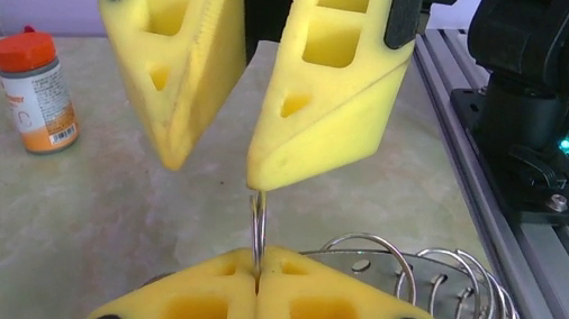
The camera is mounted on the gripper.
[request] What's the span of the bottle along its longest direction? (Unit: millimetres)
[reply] 114 mm
